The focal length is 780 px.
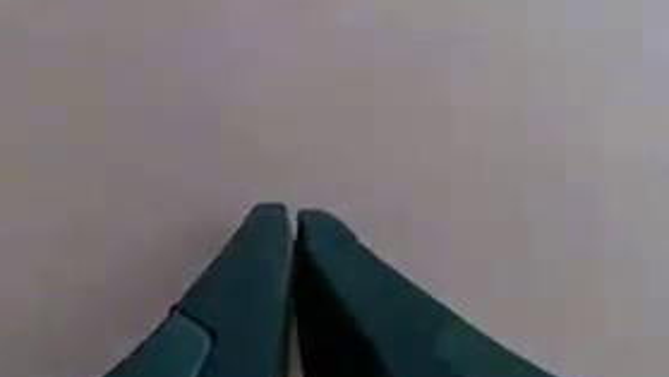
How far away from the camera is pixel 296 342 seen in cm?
9.7

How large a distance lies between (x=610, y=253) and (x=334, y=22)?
0.055m

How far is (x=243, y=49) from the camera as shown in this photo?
4.82 inches

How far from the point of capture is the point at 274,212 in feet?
0.349

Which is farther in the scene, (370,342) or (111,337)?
(111,337)

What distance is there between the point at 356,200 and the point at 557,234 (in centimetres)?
3.1

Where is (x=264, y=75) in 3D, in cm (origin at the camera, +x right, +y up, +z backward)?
(-1.2, 1.8, -12.2)

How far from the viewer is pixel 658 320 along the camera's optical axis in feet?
0.412

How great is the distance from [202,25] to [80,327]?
50 mm

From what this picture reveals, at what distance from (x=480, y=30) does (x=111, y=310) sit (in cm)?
7.4

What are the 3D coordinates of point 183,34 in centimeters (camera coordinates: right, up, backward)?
(-2.5, 2.5, -12.1)

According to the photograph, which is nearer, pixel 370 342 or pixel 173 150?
pixel 370 342

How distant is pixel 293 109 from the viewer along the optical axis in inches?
4.79

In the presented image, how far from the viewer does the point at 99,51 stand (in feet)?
0.389

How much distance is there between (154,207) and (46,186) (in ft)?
0.056

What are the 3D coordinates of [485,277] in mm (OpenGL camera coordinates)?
(22, -13, -122)

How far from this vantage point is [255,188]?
119 millimetres

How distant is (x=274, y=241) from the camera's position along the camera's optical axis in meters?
0.096

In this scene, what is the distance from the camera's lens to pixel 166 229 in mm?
116

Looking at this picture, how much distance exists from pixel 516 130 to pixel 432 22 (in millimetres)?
22
